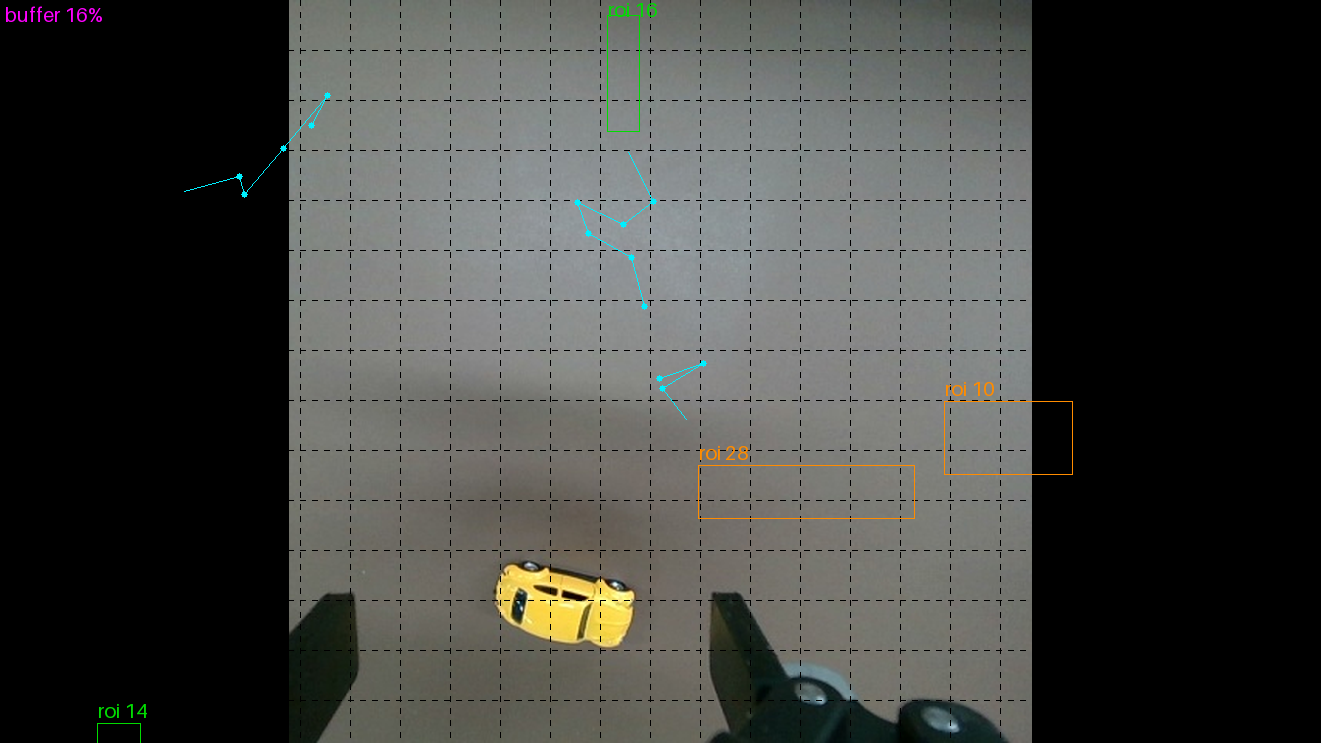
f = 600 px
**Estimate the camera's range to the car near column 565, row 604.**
About 44 cm from the camera.

